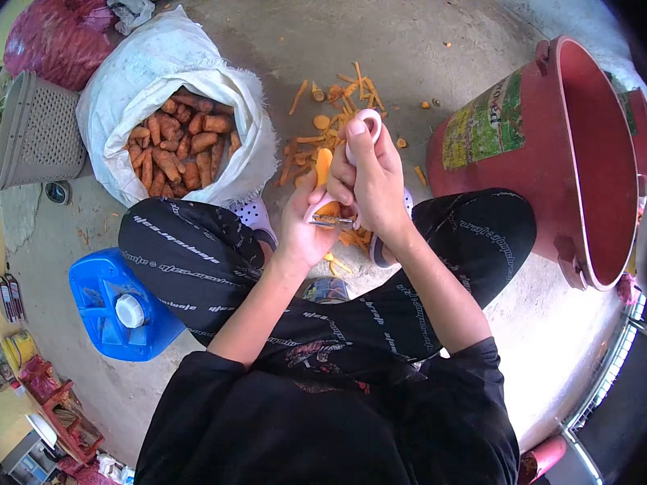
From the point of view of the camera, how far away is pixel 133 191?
50.3 cm

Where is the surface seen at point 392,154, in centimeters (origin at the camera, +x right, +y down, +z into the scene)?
(6.9, -8.5, 22.7)

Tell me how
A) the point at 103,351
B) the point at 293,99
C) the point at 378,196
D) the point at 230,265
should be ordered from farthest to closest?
1. the point at 293,99
2. the point at 103,351
3. the point at 230,265
4. the point at 378,196

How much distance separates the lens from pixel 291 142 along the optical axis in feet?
2.18

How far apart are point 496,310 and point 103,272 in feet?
4.06

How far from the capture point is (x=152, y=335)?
1.366 feet

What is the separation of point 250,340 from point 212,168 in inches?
21.24

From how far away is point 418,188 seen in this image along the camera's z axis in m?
0.69

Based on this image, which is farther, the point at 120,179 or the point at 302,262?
the point at 120,179

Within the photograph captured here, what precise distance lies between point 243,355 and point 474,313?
0.997 ft

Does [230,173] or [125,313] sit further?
[230,173]

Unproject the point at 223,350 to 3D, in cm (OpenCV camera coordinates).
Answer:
(-13.3, 14.8, 29.4)

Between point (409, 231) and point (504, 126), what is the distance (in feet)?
0.91

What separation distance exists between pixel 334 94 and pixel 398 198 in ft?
1.79

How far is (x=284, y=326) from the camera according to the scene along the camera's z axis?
369 millimetres

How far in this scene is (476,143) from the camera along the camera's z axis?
38.8cm

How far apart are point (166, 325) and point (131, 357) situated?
0.13 m

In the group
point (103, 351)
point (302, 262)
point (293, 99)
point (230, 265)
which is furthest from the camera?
point (293, 99)

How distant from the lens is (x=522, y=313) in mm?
787

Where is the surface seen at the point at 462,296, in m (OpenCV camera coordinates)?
(0.169, 0.064, 0.262)

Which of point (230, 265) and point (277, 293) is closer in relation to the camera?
point (277, 293)

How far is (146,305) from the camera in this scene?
16.19 inches

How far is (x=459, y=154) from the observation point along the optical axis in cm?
45.9
